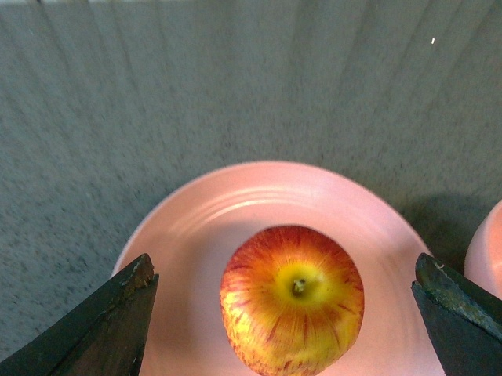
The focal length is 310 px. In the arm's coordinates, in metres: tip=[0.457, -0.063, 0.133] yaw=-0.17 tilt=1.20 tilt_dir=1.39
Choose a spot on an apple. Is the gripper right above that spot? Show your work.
Apple: pixel (292, 299)
Where the gripper would land: (266, 299)
Gap right in the image ≈ 0.012 m
Gap up in the image ≈ 0.001 m
Image right, in the arm's axes = (cos(yaw), sin(yaw)) = (cos(-0.17), sin(-0.17)) = (0.986, -0.169)
Image up, in the arm's axes = (-sin(yaw), cos(yaw)) = (0.169, 0.986)
Move = gap right · image right + gap up · image up = 0.012 · (0.986, -0.169) + 0.001 · (0.169, 0.986) = (0.012, -0.001) m
Target = tip + move = (0.457, -0.063) + (0.012, -0.001) = (0.469, -0.064) m
Length of the move = √(0.012² + (-0.001)²) = 0.012 m
Lined up (within 0.02 m)? 0.012 < 0.02, so yes
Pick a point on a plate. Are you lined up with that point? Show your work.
Plate: pixel (236, 204)
Where the gripper would land: (266, 299)
Gap right in the image ≈ -0.014 m
Gap up in the image ≈ 0.088 m
Image right, in the arm's axes = (cos(yaw), sin(yaw)) = (cos(-0.17), sin(-0.17)) = (0.986, -0.169)
Image up, in the arm's axes = (-sin(yaw), cos(yaw)) = (0.169, 0.986)
Move = gap right · image right + gap up · image up = -0.014 · (0.986, -0.169) + 0.088 · (0.169, 0.986) = (0.001, 0.089) m
Target = tip + move = (0.457, -0.063) + (0.001, 0.089) = (0.458, 0.026) m
Length of the move = √(0.001² + 0.089²) = 0.089 m
Lined up (within 0.02 m)? 0.089 ≥ 0.02, so no
